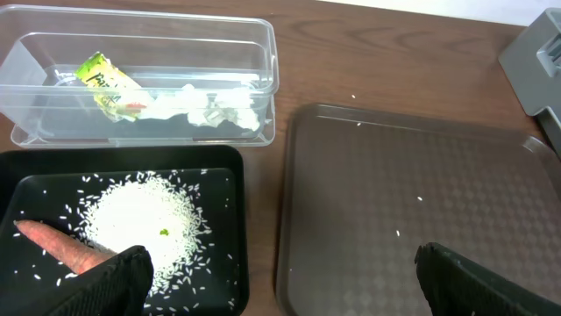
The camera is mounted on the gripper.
Along the tool's pointing axis, how far past the tip is the black tray at x=39, y=170? Give it in centimetres. Reply in plain English.
22.0 cm from the fingertips.
Right or left: which way to slide the gripper toward the black tray at x=39, y=170? Reply in plain English.
left
